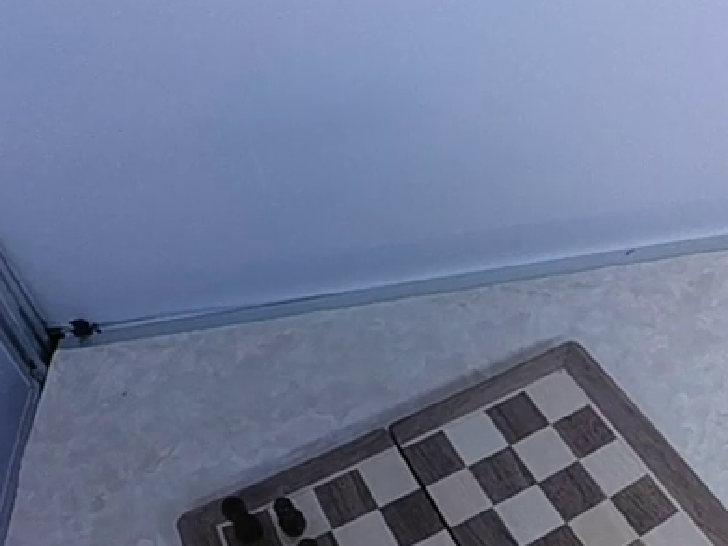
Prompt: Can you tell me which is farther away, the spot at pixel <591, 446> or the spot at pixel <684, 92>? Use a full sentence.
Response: In this photo, of the spot at pixel <591, 446> and the spot at pixel <684, 92>, the more distant one is the spot at pixel <684, 92>.

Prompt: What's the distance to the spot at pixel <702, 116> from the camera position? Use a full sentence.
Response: From where the picture was taken, the spot at pixel <702, 116> is about 0.467 m away.

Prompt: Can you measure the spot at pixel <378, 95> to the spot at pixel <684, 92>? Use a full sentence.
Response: The spot at pixel <684, 92> lies at a distance from the spot at pixel <378, 95> of about 0.235 m.

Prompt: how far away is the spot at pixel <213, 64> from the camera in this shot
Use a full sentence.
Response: The photo places the spot at pixel <213, 64> at a depth of 0.417 m.

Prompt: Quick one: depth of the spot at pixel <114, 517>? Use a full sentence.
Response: The estimated depth of the spot at pixel <114, 517> from the camera is 0.408 m.

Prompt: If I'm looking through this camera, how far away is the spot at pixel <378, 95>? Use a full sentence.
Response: In this image, the depth of the spot at pixel <378, 95> is roughly 0.443 m.

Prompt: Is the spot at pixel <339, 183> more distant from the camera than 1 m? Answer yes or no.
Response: No

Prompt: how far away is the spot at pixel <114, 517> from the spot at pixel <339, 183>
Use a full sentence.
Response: The Euclidean distance from the spot at pixel <339, 183> to the spot at pixel <114, 517> measures 0.289 m.

